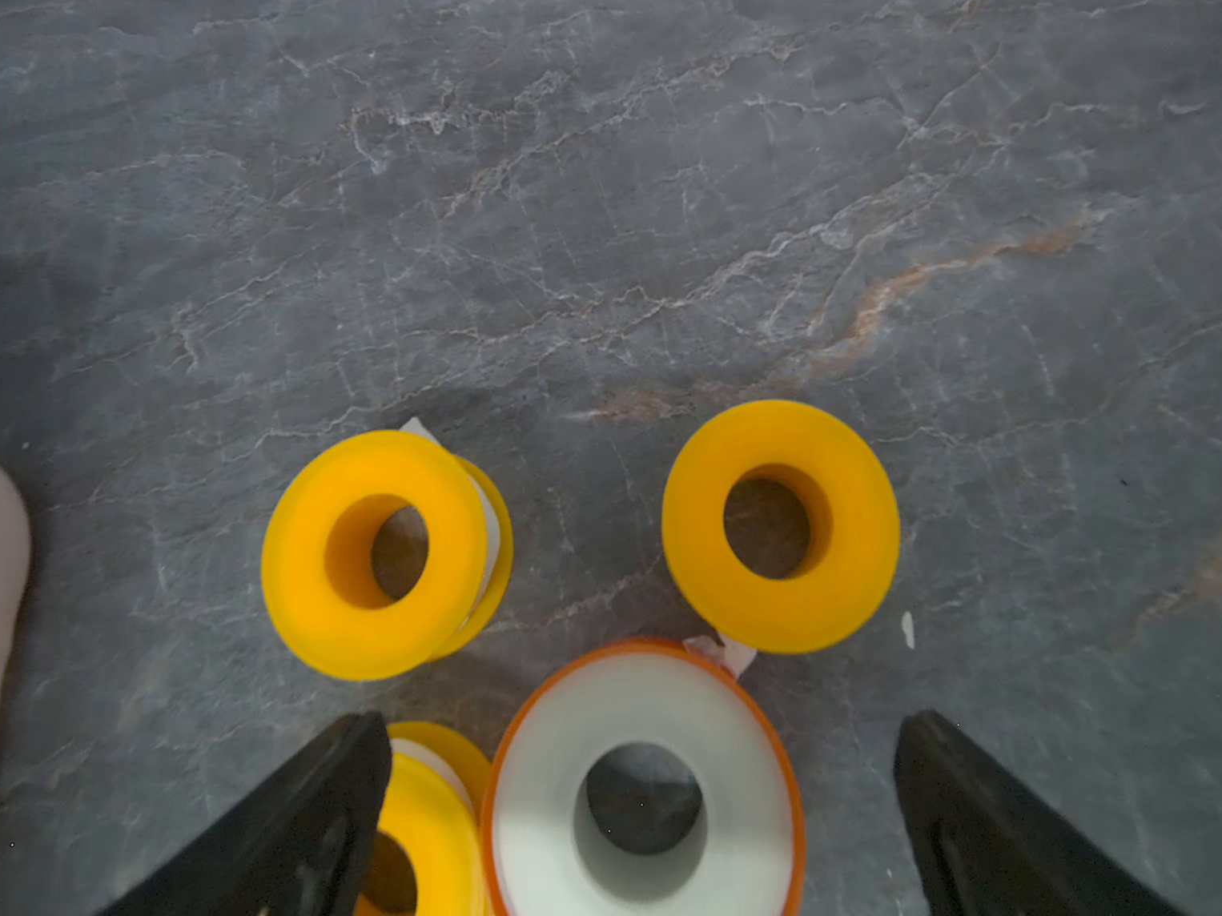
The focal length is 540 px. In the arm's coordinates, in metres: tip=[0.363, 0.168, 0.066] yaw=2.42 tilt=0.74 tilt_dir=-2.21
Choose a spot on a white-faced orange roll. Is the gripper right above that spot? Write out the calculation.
White-faced orange roll: at (639, 788)
Where the gripper would land: (653, 705)
Gap right in the image ≈ -0.005 m
Gap up in the image ≈ -0.023 m
Image right, in the arm's axes = (cos(yaw), sin(yaw)) = (cos(2.42), sin(2.42)) = (-0.751, 0.661)
Image up, in the arm's axes = (-sin(yaw), cos(yaw)) = (-0.661, -0.751)
Move = gap right × image right + gap up × image up = -0.005 × (-0.751, 0.661) + (-0.023) × (-0.661, -0.751) = (0.019, 0.014) m
Target = tip + move = (0.363, 0.168) + (0.019, 0.014) = (0.382, 0.182) m
Distance to move = √(0.019² + 0.014²) = 0.024 m
Lined up (within 0.02 m)? 0.024 ≥ 0.02, so no
